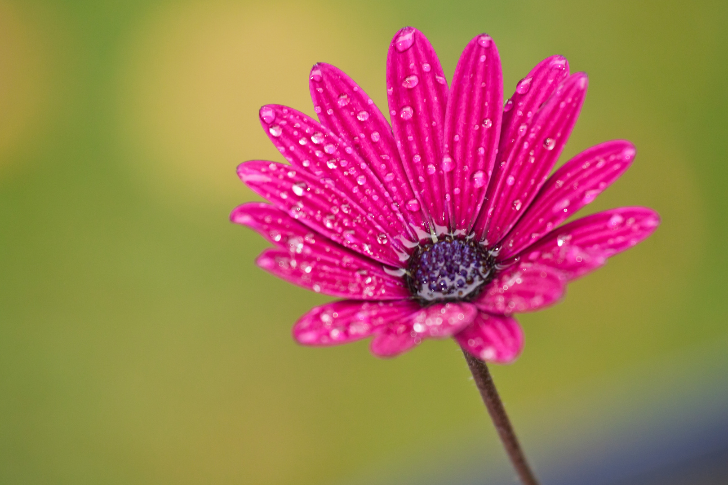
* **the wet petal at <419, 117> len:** 2.7 centimeters
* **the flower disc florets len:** 1.2 centimeters
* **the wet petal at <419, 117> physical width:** 0.7 centimeters
